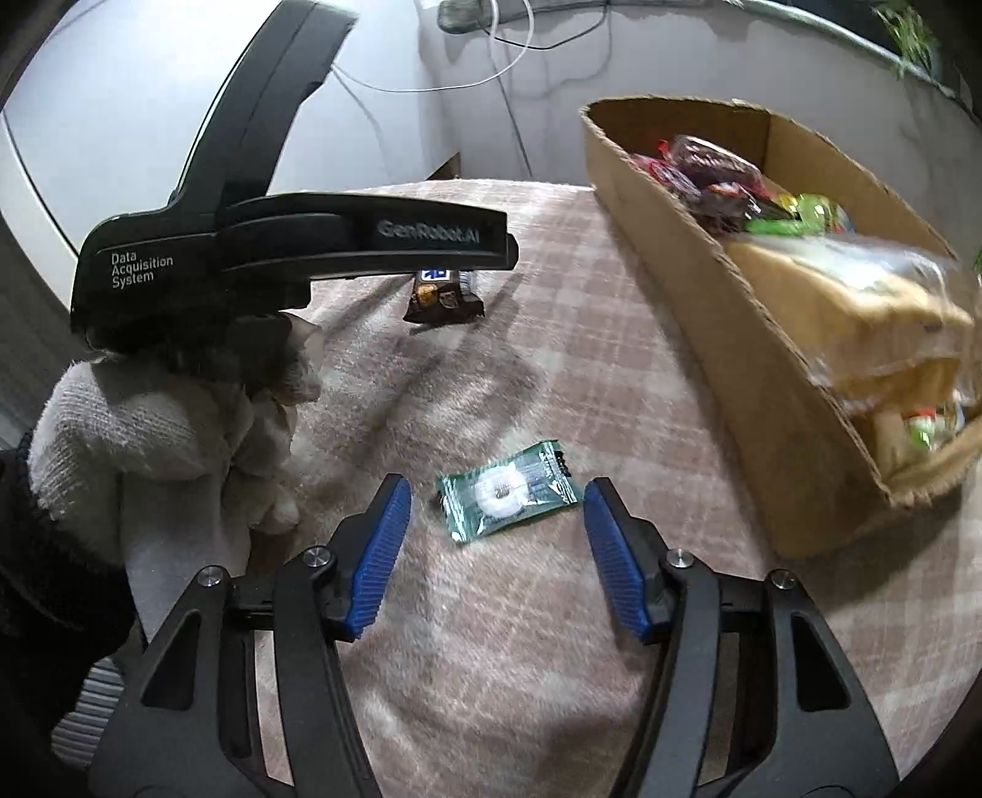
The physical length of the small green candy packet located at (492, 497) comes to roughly 5 centimeters.
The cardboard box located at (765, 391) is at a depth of 8 centimeters.
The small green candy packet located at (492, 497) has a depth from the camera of 12 centimeters.
